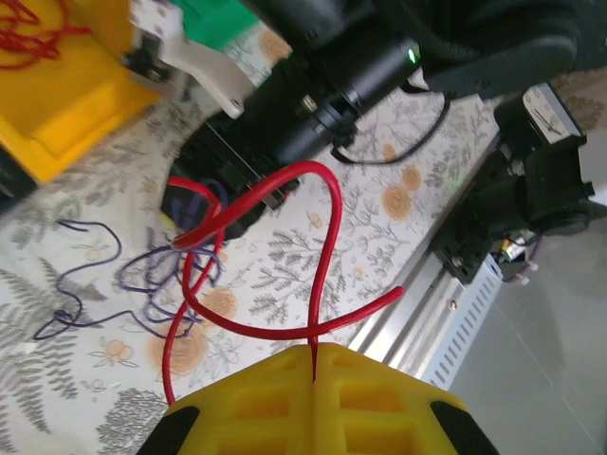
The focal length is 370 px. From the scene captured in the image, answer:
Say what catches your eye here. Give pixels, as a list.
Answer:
- red wire (327, 256)

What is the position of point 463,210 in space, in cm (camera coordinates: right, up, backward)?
(18.8, 2.1, -44.3)

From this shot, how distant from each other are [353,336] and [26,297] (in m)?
0.258

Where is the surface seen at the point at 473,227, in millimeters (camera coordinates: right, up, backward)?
(200, 0, -440)

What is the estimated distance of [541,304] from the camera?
49.5 centimetres

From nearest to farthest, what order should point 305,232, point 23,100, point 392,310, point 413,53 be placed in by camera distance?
point 413,53 → point 23,100 → point 305,232 → point 392,310

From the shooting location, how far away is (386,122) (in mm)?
421

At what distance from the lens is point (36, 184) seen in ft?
0.736

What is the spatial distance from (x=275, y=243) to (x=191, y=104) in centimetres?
13.9

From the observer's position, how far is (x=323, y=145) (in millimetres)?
216

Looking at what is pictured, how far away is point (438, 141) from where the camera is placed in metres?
0.459

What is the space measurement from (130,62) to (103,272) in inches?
5.61

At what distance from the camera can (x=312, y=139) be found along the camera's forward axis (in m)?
0.208

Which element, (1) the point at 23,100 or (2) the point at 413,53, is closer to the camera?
(2) the point at 413,53

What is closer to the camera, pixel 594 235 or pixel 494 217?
pixel 494 217

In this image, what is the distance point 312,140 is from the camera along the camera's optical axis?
8.23 inches

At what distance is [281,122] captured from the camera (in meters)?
0.204
